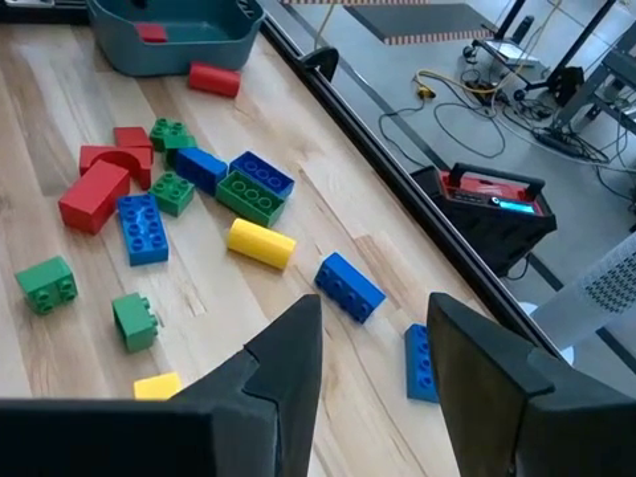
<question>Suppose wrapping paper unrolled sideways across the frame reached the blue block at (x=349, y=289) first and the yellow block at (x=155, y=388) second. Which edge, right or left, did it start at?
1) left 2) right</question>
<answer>2</answer>
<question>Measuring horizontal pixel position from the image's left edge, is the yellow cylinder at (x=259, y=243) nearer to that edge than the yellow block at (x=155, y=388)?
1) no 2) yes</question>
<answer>1</answer>
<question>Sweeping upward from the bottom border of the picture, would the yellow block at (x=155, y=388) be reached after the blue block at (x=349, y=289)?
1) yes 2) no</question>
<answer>2</answer>
